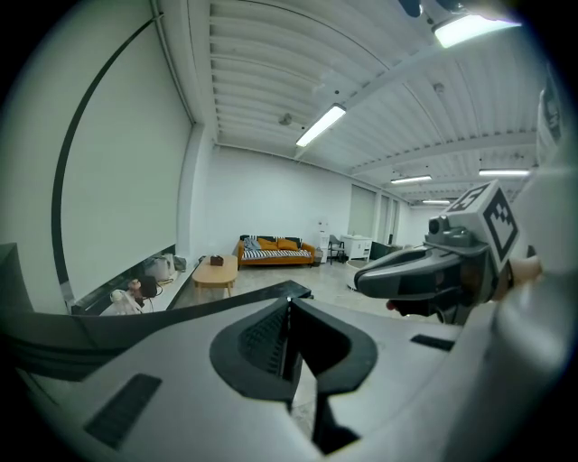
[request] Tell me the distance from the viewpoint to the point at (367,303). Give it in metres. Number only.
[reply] 1.862
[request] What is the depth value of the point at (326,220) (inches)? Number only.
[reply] 159.1
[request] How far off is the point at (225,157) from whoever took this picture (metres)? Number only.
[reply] 2.872
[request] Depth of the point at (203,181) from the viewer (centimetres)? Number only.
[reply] 237.9
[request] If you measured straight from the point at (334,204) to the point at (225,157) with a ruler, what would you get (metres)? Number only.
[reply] 3.388
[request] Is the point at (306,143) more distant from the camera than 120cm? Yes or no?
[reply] Yes
